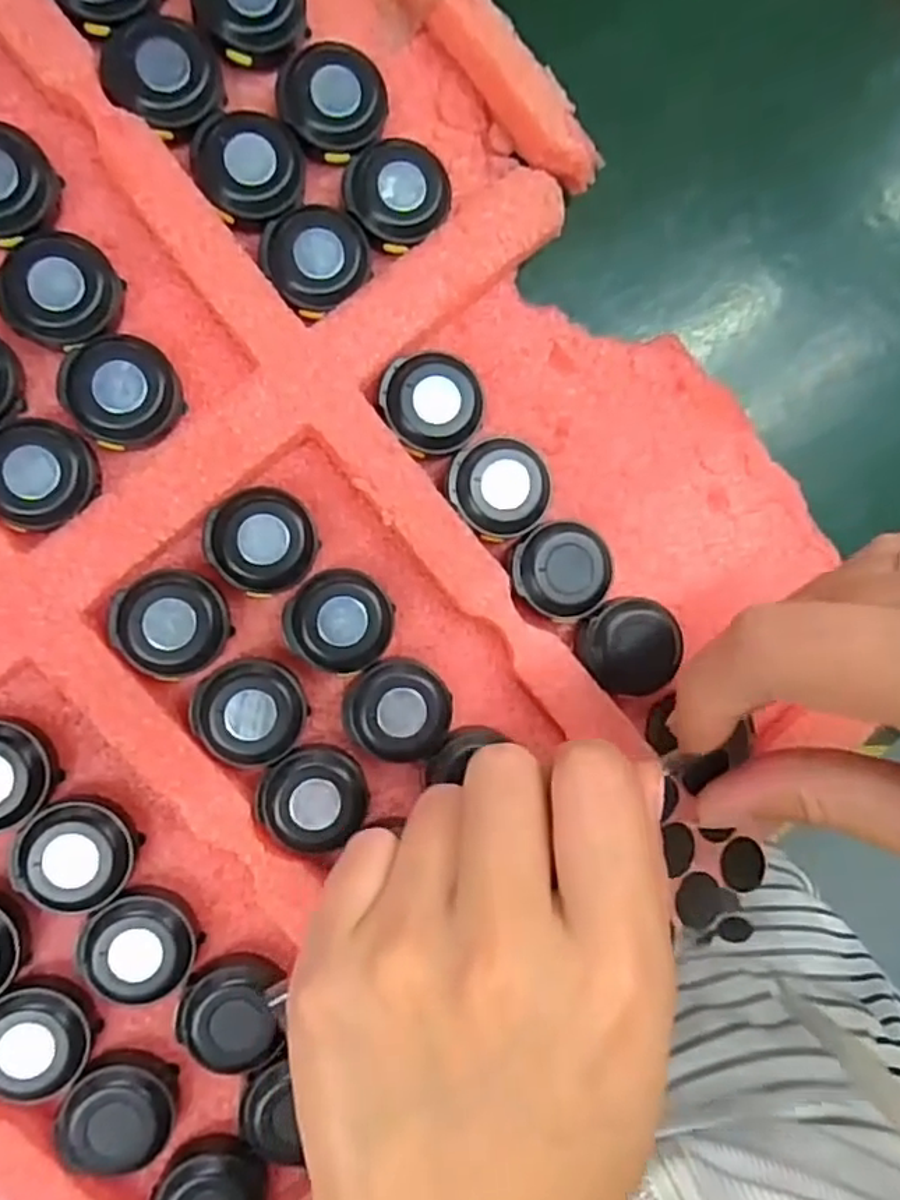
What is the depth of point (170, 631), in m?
0.211
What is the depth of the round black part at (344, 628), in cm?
22.4
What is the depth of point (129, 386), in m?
0.208
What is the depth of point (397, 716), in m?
0.220
